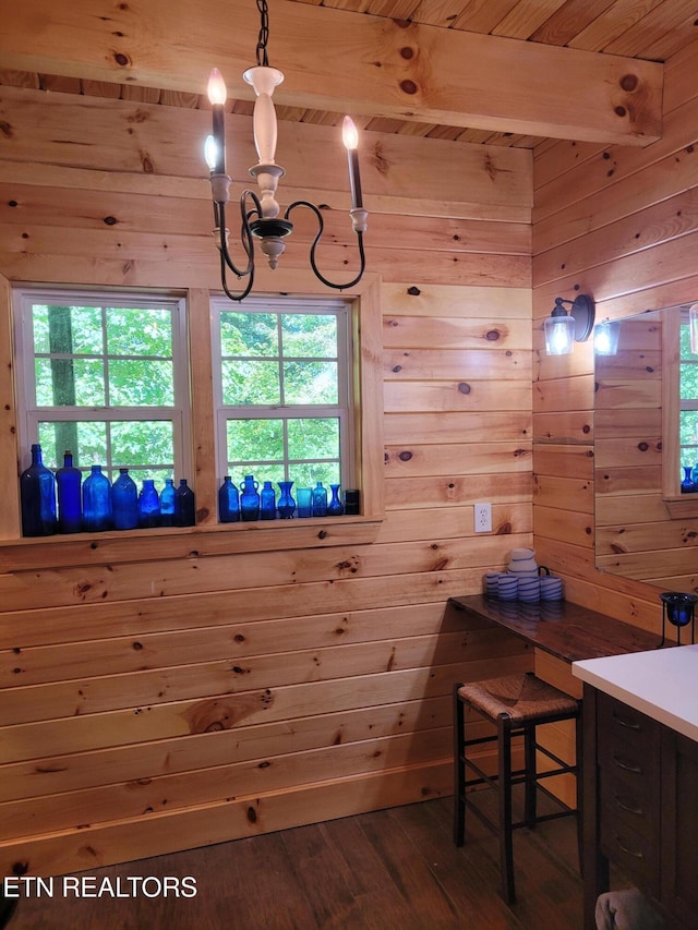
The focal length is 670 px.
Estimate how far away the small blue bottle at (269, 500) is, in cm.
257.4
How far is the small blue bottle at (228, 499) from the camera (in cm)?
251.8
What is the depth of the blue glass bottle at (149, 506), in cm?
243.2
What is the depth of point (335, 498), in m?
2.66
